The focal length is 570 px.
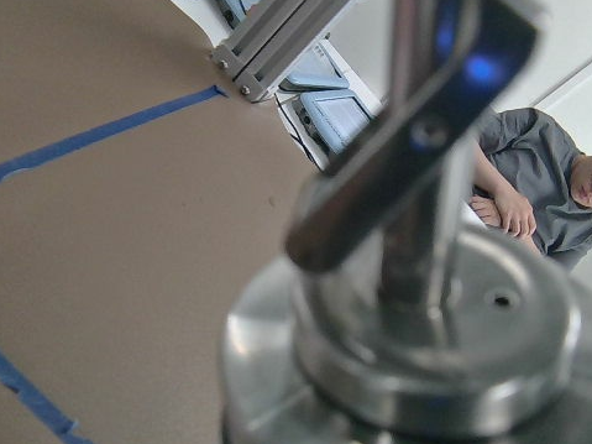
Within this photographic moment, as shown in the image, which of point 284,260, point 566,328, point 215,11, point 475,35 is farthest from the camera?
point 215,11

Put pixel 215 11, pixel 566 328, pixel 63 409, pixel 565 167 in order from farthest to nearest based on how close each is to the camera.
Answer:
pixel 565 167 > pixel 215 11 > pixel 63 409 > pixel 566 328

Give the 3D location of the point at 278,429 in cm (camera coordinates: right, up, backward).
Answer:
(-0.3, -3.8, -10.3)

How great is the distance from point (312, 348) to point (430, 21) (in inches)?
2.41

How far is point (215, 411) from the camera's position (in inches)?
13.36

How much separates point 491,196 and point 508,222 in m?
0.10

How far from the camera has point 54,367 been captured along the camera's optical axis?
0.951 ft

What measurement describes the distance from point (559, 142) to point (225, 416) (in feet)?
5.54

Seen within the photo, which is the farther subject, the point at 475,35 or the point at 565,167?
the point at 565,167

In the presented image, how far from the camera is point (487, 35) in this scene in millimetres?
83

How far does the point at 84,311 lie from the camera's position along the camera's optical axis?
12.63 inches

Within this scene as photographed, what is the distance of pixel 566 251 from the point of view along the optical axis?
1.59m

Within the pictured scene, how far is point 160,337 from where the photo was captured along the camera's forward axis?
0.34m

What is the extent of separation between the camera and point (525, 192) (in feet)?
5.10

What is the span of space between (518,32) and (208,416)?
0.987 ft

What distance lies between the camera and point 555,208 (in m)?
1.55

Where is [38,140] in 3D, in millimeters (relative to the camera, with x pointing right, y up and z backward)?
(-161, 51, -371)

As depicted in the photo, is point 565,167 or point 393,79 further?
point 565,167

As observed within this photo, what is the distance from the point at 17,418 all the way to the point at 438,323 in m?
0.23

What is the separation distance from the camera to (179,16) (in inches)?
23.62

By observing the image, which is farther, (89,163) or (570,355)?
(89,163)

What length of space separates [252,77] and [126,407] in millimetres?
365

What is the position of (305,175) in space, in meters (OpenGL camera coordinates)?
(0.010, 0.048, -0.591)
